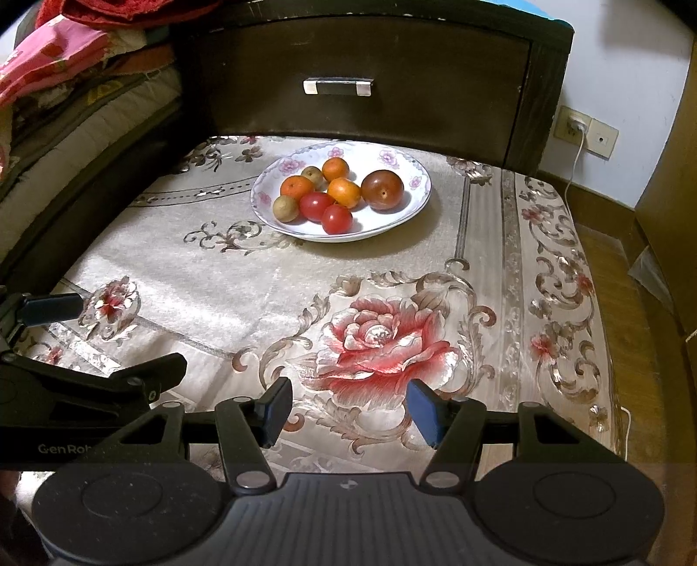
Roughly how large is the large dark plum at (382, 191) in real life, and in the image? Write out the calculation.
Real size ≈ 4.2 cm
Endpoints: (360, 191), (404, 191)
Size in pixels = 404 − 360 = 44 px
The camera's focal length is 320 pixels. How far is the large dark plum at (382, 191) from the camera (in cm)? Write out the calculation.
Distance = focal length × real size / size in pixels = 320 × 4.2 / 44 = 30.5 cm
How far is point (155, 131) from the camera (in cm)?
38.4
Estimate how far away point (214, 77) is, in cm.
36.6
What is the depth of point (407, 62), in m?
0.296
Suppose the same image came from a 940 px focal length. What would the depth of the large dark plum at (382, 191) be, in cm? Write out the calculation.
Distance = focal length × real size / size in pixels = 940 × 4.2 / 44 = 89.7 cm
